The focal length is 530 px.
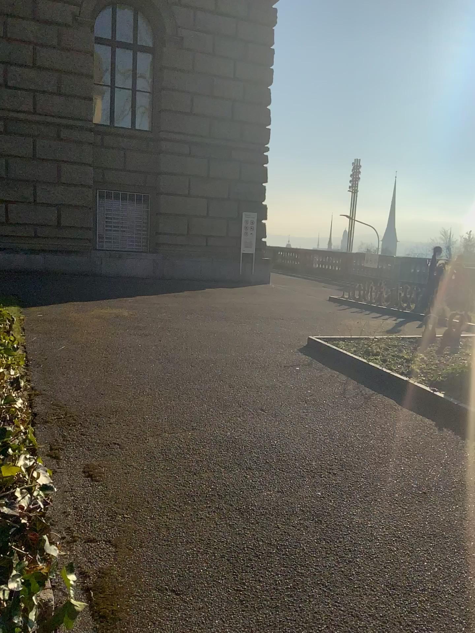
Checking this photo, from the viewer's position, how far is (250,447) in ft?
11.0

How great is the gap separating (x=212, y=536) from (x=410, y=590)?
860 mm

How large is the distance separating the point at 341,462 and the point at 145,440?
1228mm

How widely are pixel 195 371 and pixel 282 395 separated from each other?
0.93 meters

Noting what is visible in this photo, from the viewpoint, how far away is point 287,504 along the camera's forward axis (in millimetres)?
2697

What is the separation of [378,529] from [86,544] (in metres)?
1.36

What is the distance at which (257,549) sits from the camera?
2.32 m

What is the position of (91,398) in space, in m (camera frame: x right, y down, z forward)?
(-1.10, 0.67, 3.99)

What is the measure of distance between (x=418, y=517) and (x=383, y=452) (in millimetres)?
761

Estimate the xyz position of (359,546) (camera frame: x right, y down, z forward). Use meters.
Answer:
(0.56, 1.08, 2.39)

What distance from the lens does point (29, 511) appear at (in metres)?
0.92

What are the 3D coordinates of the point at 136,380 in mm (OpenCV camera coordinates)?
(-861, 611, 4504)

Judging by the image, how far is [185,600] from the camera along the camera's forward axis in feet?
6.58

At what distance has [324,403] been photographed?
4305mm

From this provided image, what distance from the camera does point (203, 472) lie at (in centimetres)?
297

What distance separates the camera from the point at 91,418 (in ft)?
11.8

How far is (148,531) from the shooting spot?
2.39 metres
